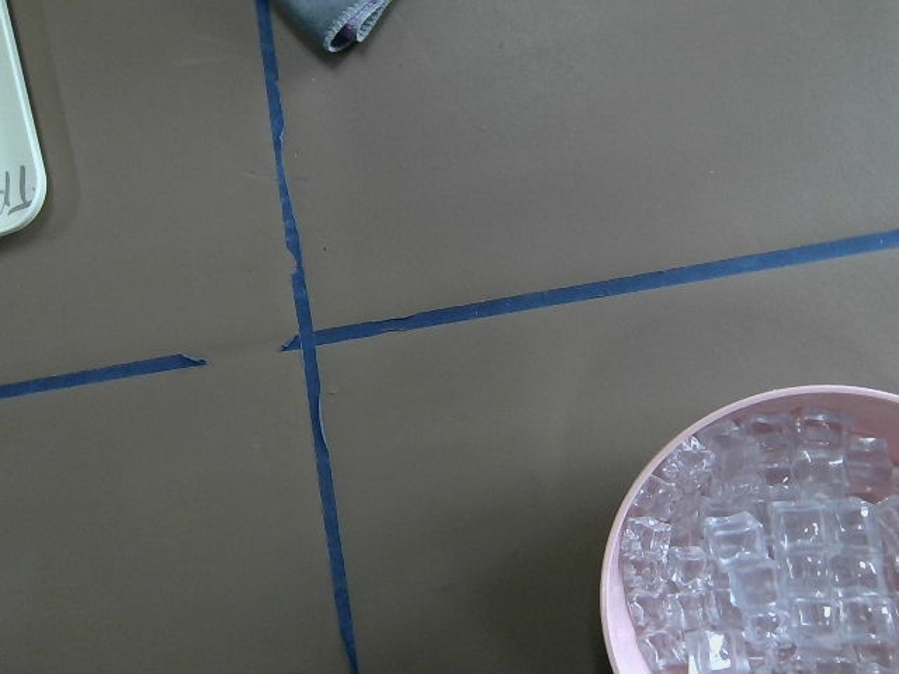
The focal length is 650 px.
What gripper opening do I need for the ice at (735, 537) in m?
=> 0.028
